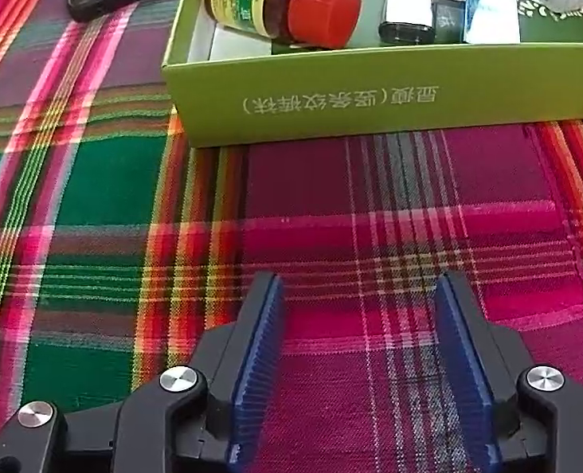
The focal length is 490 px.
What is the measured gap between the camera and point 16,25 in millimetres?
226

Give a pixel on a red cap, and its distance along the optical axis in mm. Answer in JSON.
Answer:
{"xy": [327, 9], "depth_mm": 154}

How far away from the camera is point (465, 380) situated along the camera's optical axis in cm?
8.7

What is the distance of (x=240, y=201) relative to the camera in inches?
5.89

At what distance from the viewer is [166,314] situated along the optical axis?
0.134m

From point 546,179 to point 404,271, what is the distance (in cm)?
5.7

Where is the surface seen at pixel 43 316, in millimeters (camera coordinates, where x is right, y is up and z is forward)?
(-77, -27, 137)

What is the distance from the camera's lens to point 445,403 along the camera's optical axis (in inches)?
4.41

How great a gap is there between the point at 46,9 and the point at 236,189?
181mm

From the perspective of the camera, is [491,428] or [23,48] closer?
[491,428]

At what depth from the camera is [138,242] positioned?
5.78 inches

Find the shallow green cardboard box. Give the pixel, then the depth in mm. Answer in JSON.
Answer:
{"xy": [437, 95], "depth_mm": 138}

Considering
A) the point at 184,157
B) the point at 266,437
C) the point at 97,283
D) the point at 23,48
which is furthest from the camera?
the point at 23,48

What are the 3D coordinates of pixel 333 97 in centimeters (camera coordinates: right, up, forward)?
(1.2, 4.1, 14.0)

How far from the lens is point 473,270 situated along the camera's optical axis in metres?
0.129

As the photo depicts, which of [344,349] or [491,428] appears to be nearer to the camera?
[491,428]

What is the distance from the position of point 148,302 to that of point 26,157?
8.7 centimetres

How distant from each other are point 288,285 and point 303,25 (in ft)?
0.298

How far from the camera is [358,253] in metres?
0.136
